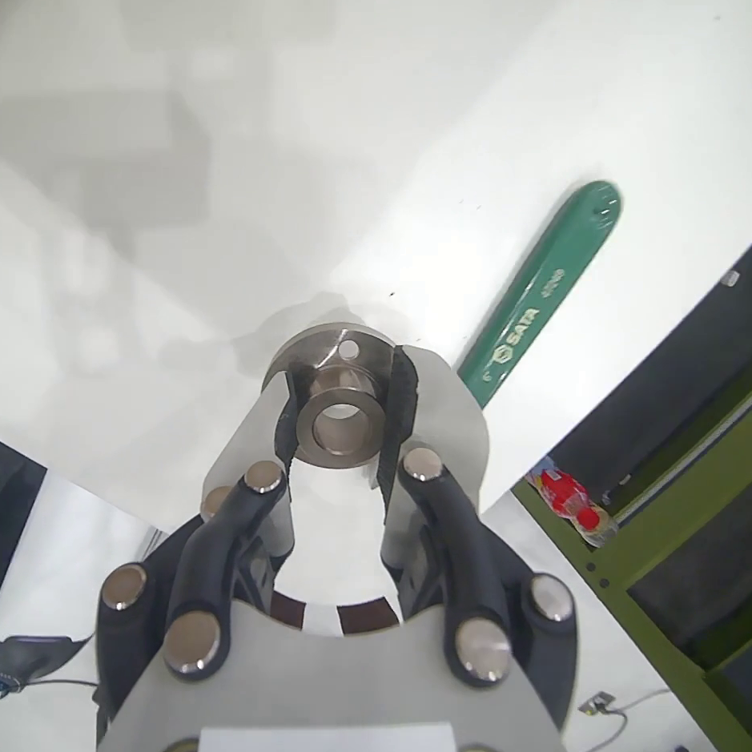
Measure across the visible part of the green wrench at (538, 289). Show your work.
True span ≈ 2.1 cm
Opposite edges: (515, 273), (560, 304)
Span in pixels = sqrt((560 - 515)^2 + (304 - 273)^2) = 55 px
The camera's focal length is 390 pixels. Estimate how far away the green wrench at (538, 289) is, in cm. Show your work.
Depth = focal length * true span / span in pixels = 390 * 2.1 / 55 = 14.9 cm
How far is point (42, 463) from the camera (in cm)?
16.9
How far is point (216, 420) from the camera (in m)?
0.168
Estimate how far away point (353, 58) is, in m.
0.124
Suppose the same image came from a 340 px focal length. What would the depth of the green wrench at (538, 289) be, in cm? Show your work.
Depth = focal length * true span / span in pixels = 340 * 2.1 / 55 = 13.0 cm
